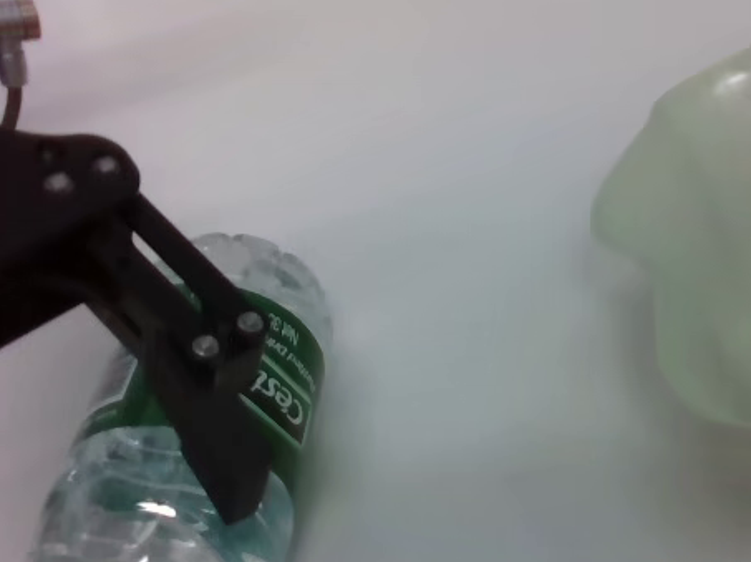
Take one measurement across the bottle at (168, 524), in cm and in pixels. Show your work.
Real size ≈ 5.7 cm
Edges: (51, 493), (285, 556)
Size in pixels = √((285 - 51)² + (556 - 493)²) = 242 px
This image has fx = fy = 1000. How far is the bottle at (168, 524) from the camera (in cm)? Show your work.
Distance from the camera = focal length · real size / size in pixels = 1000 · 5.7 / 242 = 23.6 cm
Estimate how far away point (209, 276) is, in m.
0.220
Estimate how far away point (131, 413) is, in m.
0.246
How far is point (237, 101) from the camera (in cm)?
46.6
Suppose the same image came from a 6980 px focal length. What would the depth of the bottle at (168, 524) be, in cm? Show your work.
Distance from the camera = focal length · real size / size in pixels = 6980 · 5.7 / 242 = 164.4 cm
